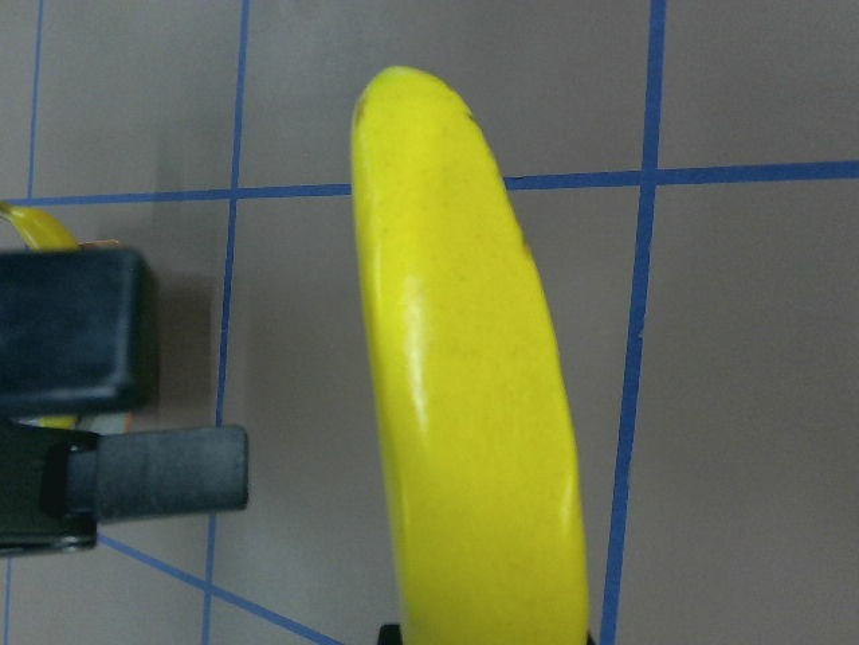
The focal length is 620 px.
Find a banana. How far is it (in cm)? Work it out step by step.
Location: (473, 410)
Edge pixels: (372, 369), (556, 347)
Size in the image = sqrt((556 - 372)^2 + (369 - 347)^2) = 185 px
Actual size ≈ 3.6 cm
Distance from the camera = focal length * actual size / size in the image = 620 * 3.6 / 185 = 12.1 cm
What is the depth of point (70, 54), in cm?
78.1
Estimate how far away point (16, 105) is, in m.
0.85
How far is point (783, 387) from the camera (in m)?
0.37
